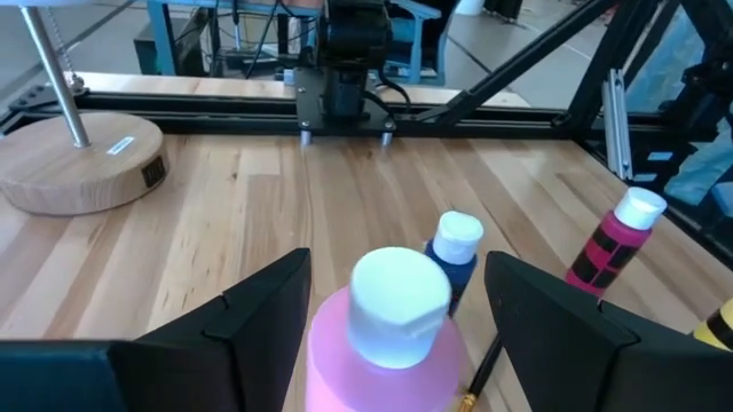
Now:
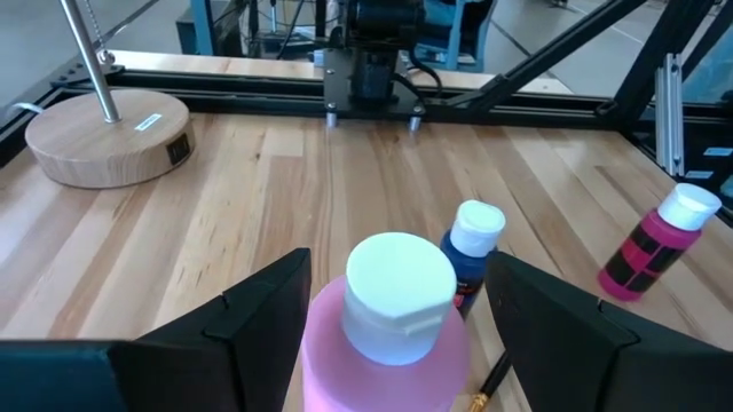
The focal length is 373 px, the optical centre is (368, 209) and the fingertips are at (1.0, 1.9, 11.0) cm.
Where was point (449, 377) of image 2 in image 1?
[446, 378]
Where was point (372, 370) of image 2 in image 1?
[377, 374]
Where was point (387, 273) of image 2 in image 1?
[389, 283]
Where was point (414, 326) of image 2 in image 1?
[418, 330]
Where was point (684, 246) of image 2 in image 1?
[638, 244]
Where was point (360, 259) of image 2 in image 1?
[364, 271]
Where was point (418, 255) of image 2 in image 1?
[413, 266]
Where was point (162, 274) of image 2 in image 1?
[145, 298]
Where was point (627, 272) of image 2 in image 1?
[591, 271]
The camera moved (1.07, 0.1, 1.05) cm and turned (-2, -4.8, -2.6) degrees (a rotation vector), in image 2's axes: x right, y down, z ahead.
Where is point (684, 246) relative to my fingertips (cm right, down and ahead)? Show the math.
Match in image 1: (638, 244)
Lens distortion: small
Corrected for the turn = (638, 244) rotated by (2, 4.8, 2.6) degrees = (686, 247)
Shift in x = 686 - 684 = 2 px, too small to triangulate
Depth by eye: about 25.4 cm
Right of the camera: about 21.8 cm
Down from the camera: about 2.6 cm
Offset = (right, down, depth) - fingertips = (21.8, 2.6, 25.4) - (1.0, 1.9, 11.0) = (20.8, 0.7, 14.4) cm
Between the fingers? no
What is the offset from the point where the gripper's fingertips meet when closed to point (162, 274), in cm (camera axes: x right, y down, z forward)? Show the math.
Match in image 1: (145, 298)
Lens distortion: small
Corrected for the turn = (145, 298) rotated by (2, 4.8, 2.6) degrees = (184, 272)
Shift in x = 184 - 162 = 22 px
Pixels from centre = 184 - 368 = -184 px
Depth = (focal length * move right - pixels from centre * move ahead) / shift = (373 * 1.07 - (-184) * 1.05) / 22 = (399.11 - (-193.2)) / 22 = 592.31 / 22 = 26.9 cm
Right of the camera: about -15.1 cm
Down from the camera: about 4.7 cm
Offset = (right, down, depth) - fingertips = (-15.1, 4.7, 26.9) - (1.0, 1.9, 11.0) = (-16.1, 2.8, 15.9) cm
Between the fingers? no
